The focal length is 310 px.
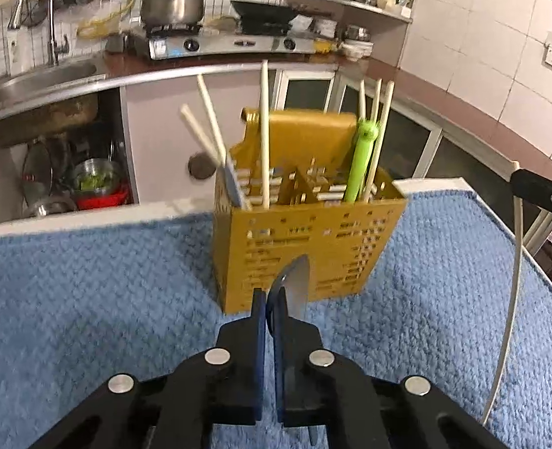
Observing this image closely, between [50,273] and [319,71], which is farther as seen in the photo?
[319,71]

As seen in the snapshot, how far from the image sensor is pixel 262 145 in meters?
0.246

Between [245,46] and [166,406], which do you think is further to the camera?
[245,46]

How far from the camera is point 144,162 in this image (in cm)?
105.4

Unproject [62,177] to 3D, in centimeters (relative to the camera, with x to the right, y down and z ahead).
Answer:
(-87.9, -19.4, 103.8)

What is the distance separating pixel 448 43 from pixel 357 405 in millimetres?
1771

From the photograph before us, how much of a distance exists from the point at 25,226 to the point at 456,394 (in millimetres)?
547

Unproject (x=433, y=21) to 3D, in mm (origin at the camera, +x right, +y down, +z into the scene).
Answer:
(855, -1088, 1228)

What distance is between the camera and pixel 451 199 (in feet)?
1.701

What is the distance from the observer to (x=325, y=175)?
0.301 m

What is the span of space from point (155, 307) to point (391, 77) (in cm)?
137.0

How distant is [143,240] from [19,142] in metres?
0.845

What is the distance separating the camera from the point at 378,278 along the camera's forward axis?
0.350 meters

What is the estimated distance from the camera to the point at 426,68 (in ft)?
4.592

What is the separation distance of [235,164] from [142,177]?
37.90 inches

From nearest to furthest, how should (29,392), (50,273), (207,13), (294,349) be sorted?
1. (294,349)
2. (29,392)
3. (50,273)
4. (207,13)

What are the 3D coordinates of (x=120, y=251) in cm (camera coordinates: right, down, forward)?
(-17.5, 3.1, 31.4)

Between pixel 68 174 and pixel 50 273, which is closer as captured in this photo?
pixel 50 273

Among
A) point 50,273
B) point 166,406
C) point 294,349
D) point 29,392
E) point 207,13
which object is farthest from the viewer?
point 207,13

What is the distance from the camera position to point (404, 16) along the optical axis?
129.0 cm

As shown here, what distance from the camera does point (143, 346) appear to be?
0.242 meters

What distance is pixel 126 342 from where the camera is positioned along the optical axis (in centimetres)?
24.0

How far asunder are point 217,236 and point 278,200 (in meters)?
0.070
